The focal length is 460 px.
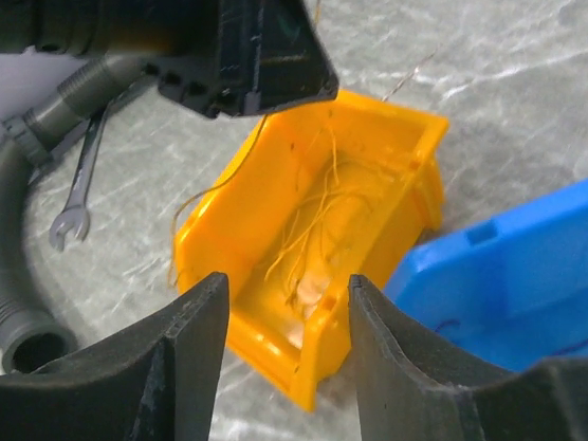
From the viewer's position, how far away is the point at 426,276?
191 millimetres

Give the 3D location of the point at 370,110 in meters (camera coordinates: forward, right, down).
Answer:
(0.280, 0.047, -0.067)

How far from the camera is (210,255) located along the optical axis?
1.022 ft

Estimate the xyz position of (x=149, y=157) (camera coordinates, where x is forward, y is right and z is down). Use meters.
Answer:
(0.468, -0.146, -0.064)

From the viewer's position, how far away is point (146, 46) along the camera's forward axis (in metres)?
0.17

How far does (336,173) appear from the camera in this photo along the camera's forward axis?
1.179 feet

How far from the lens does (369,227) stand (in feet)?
0.80

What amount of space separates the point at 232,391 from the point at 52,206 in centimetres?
30.9

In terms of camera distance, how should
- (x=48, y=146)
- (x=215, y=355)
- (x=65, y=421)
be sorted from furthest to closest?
1. (x=48, y=146)
2. (x=215, y=355)
3. (x=65, y=421)

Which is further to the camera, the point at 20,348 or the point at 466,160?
the point at 20,348

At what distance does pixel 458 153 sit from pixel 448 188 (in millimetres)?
30

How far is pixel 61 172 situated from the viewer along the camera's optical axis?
0.51 meters

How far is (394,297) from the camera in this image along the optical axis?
20.6 cm

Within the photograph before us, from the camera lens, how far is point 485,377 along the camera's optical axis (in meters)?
0.07

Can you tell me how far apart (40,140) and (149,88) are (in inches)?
5.13

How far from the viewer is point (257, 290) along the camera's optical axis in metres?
0.34

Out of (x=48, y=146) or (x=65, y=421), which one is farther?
(x=48, y=146)

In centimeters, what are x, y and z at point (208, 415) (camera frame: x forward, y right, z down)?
(11.8, -2.2, 5.0)

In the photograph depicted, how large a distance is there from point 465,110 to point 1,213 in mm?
455

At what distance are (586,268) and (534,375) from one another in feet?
0.76

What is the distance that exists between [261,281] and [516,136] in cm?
21.1

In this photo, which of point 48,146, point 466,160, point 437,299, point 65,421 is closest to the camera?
point 65,421

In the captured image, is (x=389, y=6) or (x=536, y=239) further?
(x=389, y=6)
